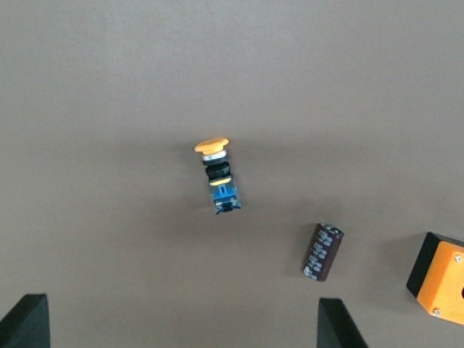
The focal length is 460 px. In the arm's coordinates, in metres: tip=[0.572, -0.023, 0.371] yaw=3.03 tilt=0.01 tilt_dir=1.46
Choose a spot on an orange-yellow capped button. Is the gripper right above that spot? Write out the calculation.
Orange-yellow capped button: pixel (217, 175)
Where the gripper would land: (204, 157)
Gap right in the image ≈ 0.014 m
Gap up in the image ≈ -0.020 m
Image right, in the arm's axes = (cos(yaw), sin(yaw)) = (cos(3.03), sin(3.03)) = (-0.994, 0.111)
Image up, in the arm's axes = (-sin(yaw), cos(yaw)) = (-0.111, -0.994)
Move = gap right · image right + gap up · image up = 0.014 · (-0.994, 0.111) + (-0.020) · (-0.111, -0.994) = (-0.012, 0.021) m
Goal = tip + move = (0.572, -0.023) + (-0.012, 0.021) = (0.560, -0.002) m
Length of the move = √((-0.012)² + 0.021²) = 0.024 m
Lined up (within 0.02 m)? 0.024 ≥ 0.02, so no
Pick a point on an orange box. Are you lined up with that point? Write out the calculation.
Orange box: pixel (459, 280)
Where the gripper would land: (204, 157)
Gap right in the image ≈ 0.275 m
Gap up in the image ≈ -0.133 m
Image right, in the arm's axes = (cos(yaw), sin(yaw)) = (cos(3.03), sin(3.03)) = (-0.994, 0.111)
Image up, in the arm's axes = (-sin(yaw), cos(yaw)) = (-0.111, -0.994)
Move = gap right · image right + gap up · image up = 0.275 · (-0.994, 0.111) + (-0.133) · (-0.111, -0.994) = (-0.259, 0.163) m
Goal = tip + move = (0.572, -0.023) + (-0.259, 0.163) = (0.313, 0.140) m
Length of the move = √((-0.259)² + 0.163²) = 0.306 m
Lined up (within 0.02 m)? 0.306 ≥ 0.02, so no
